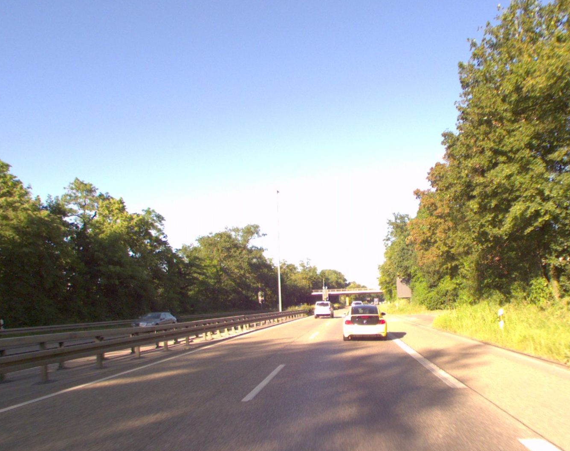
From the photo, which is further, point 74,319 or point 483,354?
point 74,319

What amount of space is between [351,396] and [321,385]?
1114mm

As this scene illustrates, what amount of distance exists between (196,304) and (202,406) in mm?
58724

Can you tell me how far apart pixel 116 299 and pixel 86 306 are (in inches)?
145

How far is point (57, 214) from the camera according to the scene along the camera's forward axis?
3839cm

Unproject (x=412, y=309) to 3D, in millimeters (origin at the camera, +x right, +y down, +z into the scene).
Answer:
(14586, 9317, 44835)

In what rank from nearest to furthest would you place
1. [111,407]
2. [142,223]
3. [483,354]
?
[111,407]
[483,354]
[142,223]

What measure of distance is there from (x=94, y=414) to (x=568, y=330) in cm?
1133

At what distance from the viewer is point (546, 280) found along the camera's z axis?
16.4 meters

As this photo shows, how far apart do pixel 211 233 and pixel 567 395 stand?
7298 centimetres

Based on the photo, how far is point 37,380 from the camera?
1013 cm

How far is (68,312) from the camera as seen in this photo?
3604cm

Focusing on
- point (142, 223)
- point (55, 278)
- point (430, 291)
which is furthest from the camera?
point (142, 223)

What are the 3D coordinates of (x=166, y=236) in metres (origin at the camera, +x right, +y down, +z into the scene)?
(-15.25, 1.76, 56.83)

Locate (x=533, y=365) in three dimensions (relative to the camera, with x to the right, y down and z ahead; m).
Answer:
(5.85, 3.19, 8.75)

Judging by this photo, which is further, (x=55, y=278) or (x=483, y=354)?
(x=55, y=278)

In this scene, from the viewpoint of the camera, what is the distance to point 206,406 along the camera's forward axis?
20.0ft

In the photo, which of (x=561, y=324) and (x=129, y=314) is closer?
(x=561, y=324)

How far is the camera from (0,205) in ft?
101

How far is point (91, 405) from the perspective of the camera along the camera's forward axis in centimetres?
653

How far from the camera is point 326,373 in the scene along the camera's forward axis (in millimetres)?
8925

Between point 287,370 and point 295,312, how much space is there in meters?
35.6

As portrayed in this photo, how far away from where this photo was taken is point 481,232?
1681cm
